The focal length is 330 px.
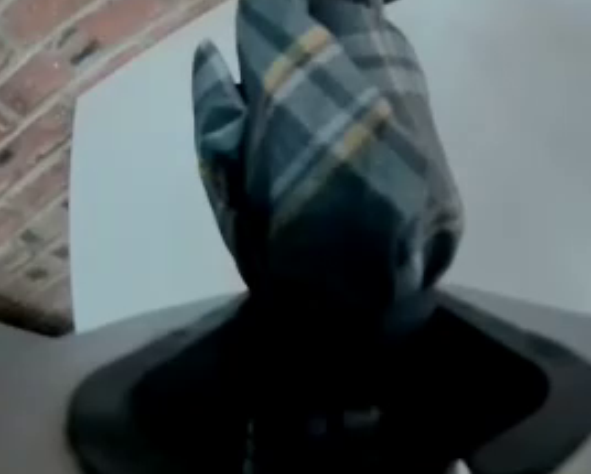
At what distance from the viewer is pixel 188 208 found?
0.716 ft

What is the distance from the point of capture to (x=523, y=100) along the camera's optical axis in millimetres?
165

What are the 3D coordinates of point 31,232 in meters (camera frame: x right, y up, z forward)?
(-0.404, -0.019, 0.460)

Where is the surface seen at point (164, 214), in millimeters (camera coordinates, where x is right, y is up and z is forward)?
(-89, 12, 222)

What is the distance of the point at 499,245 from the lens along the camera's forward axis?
0.149 m

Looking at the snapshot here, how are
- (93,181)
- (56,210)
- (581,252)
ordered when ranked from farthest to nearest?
1. (56,210)
2. (93,181)
3. (581,252)

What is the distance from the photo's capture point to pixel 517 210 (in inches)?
5.93

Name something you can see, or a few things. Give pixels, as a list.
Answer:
- plaid umbrella (329, 128)

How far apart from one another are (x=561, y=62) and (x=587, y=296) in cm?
15.4

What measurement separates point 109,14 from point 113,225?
232 millimetres

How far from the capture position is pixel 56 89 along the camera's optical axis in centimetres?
31.3

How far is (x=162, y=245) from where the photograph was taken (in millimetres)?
214

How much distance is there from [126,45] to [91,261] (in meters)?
0.245

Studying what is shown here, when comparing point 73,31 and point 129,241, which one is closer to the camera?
point 129,241

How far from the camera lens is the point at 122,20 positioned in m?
0.286

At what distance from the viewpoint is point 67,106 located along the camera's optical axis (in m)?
0.336

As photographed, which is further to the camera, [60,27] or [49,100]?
[49,100]

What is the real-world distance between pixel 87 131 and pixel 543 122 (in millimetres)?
384
